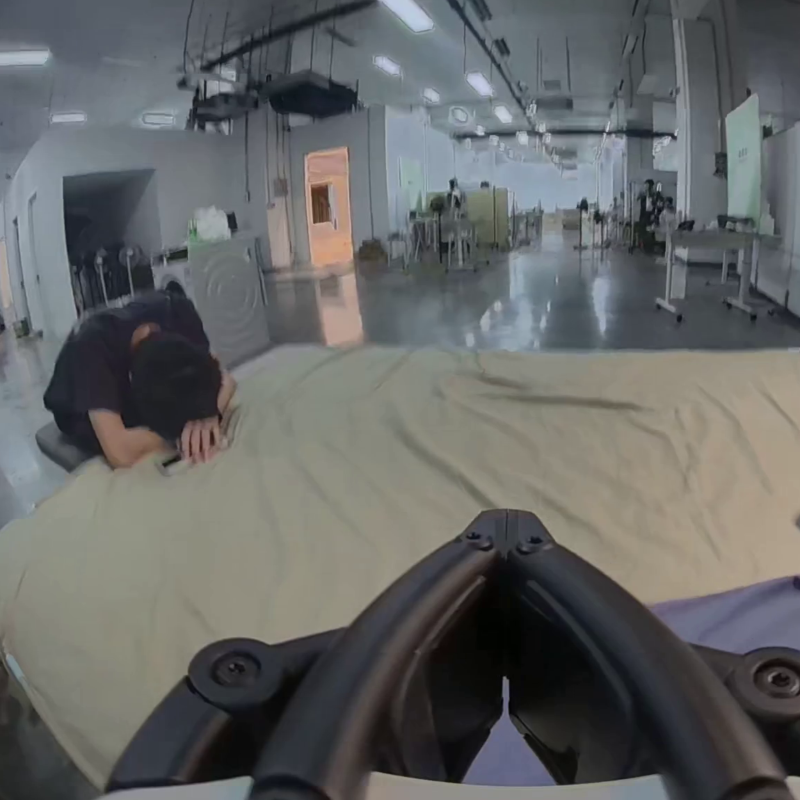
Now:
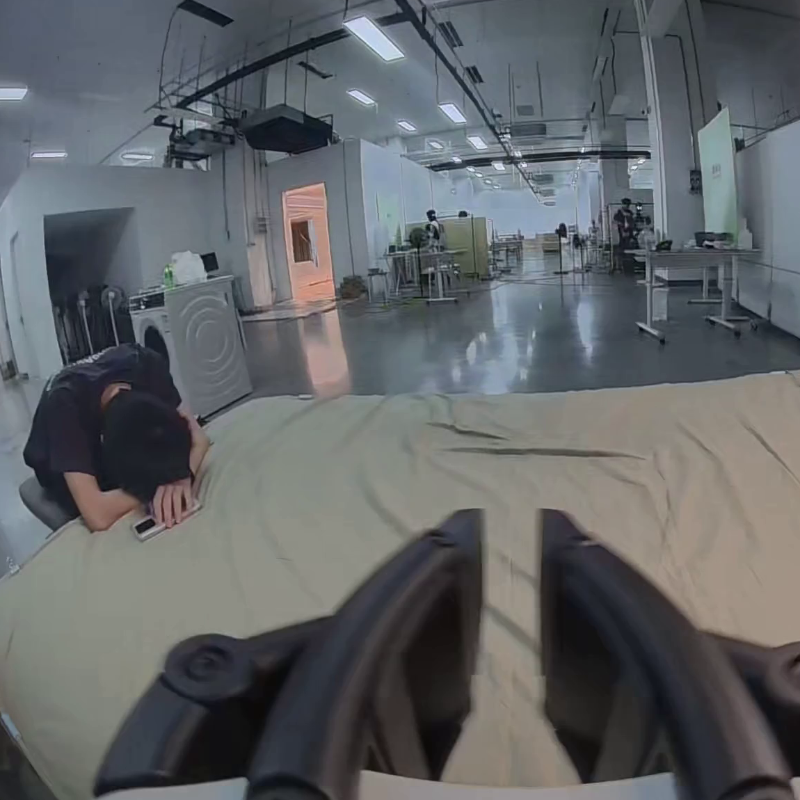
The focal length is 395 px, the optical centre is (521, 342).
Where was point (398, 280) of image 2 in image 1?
[418, 246]
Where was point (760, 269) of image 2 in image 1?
[780, 255]
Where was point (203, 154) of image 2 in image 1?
[226, 117]
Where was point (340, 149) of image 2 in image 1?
[364, 116]
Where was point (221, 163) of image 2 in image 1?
[244, 126]
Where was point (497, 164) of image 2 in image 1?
[521, 136]
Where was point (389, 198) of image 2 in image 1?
[411, 165]
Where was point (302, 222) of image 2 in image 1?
[323, 187]
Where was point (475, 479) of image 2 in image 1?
[505, 422]
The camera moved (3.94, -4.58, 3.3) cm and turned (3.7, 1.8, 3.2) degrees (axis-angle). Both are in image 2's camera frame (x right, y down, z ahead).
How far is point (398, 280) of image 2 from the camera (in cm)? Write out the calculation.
Match in image 1: (418, 246)
Lens distortion: small
Corrected for the turn = (418, 246) rotated by (-3.7, -1.8, -3.2) degrees = (402, 278)
Parallax in x = 402 - 398 = 4 px, too small to triangulate
Depth ≈ 660.7 cm
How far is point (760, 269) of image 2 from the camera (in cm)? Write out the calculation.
Match in image 1: (780, 255)
Lens distortion: too large to triangulate
Depth ≈ 345.7 cm
